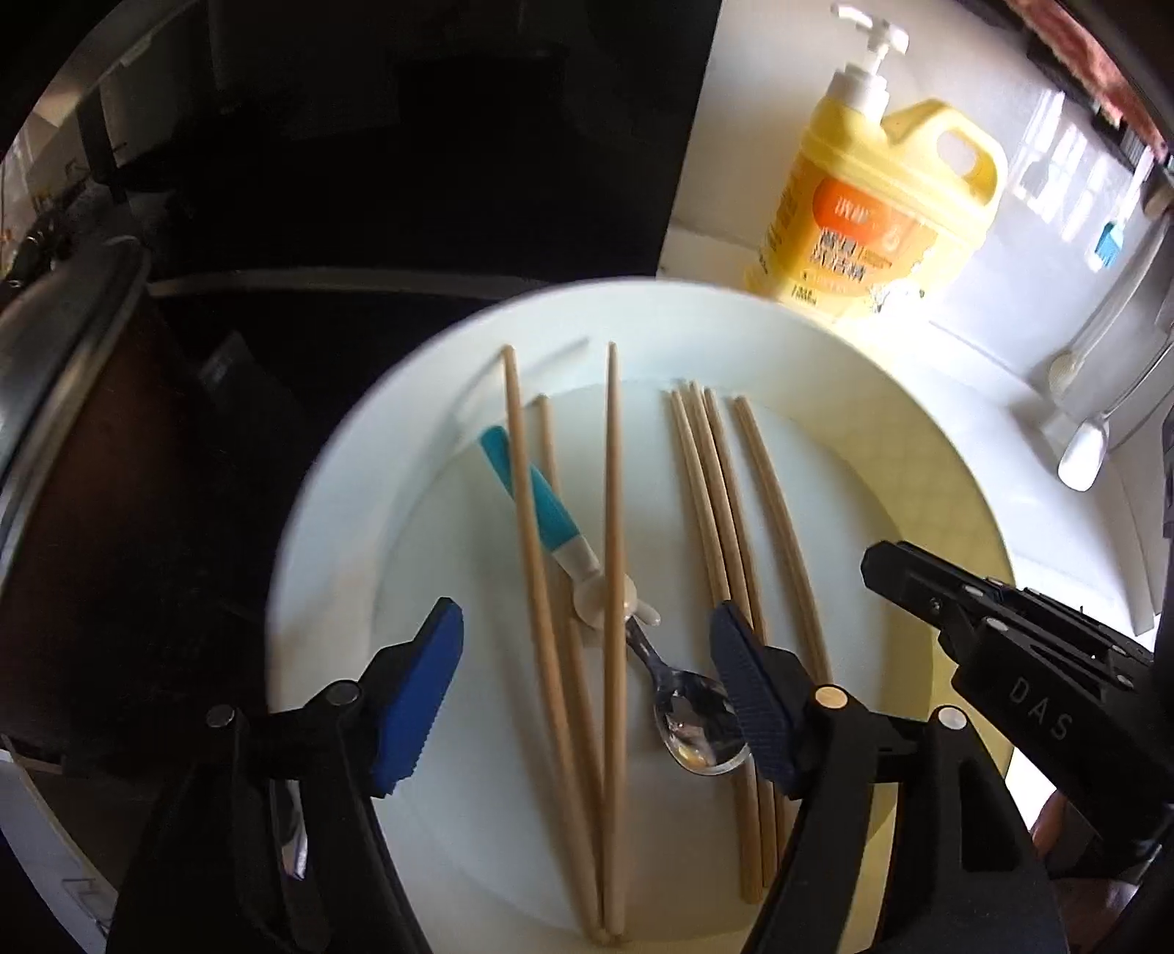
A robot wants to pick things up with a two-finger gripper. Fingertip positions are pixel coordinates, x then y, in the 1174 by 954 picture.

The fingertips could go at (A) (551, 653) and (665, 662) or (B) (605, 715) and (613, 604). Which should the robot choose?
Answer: A

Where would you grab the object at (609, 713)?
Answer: [[567, 714], [653, 710]]

